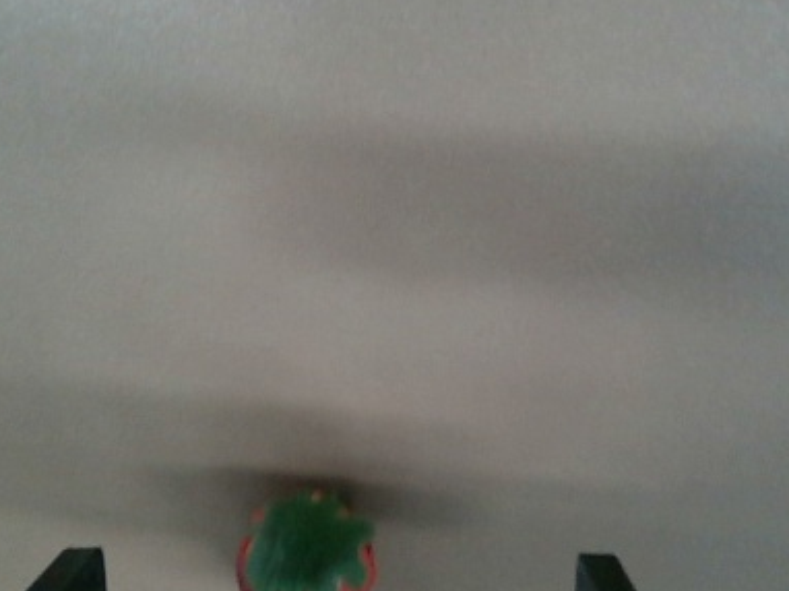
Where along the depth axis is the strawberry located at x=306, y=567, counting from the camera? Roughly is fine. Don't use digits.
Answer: Seventeen centimetres
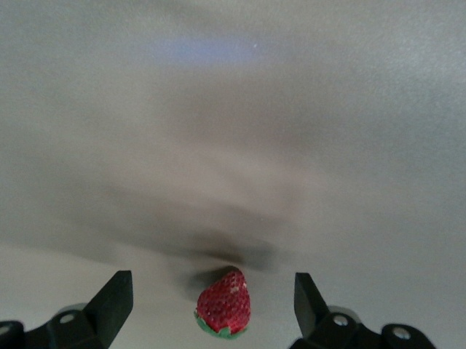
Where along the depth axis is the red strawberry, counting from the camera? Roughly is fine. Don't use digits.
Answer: Fifteen centimetres
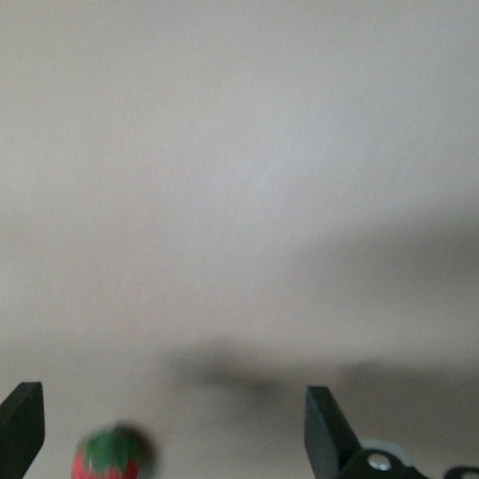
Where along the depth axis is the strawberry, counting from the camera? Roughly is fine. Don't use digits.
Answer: Twenty-one centimetres
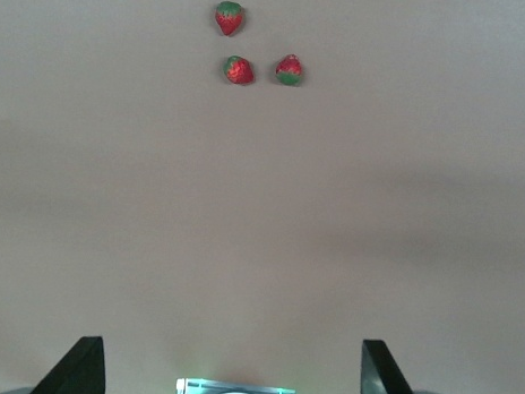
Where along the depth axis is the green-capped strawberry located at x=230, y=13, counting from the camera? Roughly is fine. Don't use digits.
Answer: Fifty-two centimetres
